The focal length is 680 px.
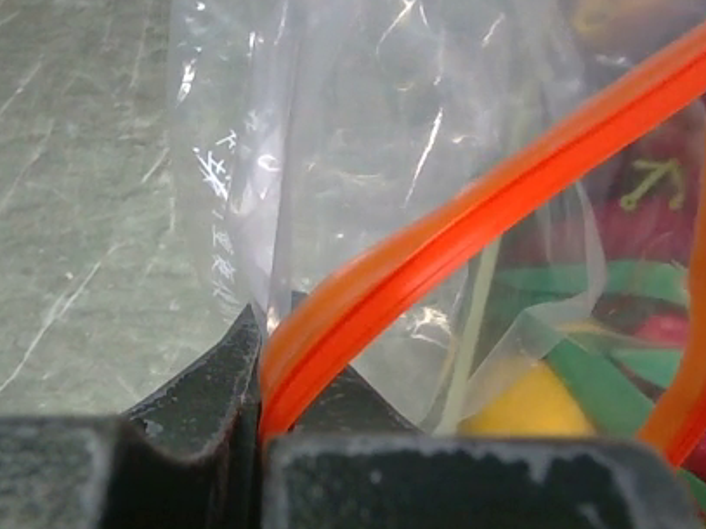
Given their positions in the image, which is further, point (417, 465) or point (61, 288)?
point (61, 288)

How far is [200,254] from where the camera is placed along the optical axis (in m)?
0.35

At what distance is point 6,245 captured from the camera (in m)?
0.36

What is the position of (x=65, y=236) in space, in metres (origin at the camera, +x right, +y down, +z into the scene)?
(-0.157, -0.015, 0.362)

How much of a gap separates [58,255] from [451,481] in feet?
1.20

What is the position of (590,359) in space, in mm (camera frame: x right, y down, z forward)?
(93, 37, 276)

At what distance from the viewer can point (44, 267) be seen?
35.8 centimetres

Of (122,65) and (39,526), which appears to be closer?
(39,526)

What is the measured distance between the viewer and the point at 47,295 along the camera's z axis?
1.165 feet

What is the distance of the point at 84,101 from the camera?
1.241 feet

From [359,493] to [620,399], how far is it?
25.9 cm

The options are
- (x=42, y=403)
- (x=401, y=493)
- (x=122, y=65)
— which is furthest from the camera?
(x=122, y=65)

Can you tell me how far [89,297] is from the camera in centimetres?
35.4

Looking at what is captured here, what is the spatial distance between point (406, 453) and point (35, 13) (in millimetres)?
438

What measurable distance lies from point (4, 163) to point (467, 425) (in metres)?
0.29

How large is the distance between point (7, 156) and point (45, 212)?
0.04m

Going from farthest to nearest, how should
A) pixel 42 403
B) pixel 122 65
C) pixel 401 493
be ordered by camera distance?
pixel 122 65 > pixel 42 403 > pixel 401 493

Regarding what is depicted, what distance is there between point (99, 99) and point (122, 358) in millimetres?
149

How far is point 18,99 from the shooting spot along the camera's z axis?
1.245 feet

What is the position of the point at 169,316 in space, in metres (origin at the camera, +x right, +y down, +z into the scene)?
(-0.096, 0.027, 0.352)

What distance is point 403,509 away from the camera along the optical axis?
3.3cm

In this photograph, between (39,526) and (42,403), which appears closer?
(39,526)

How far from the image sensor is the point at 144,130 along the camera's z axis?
374mm
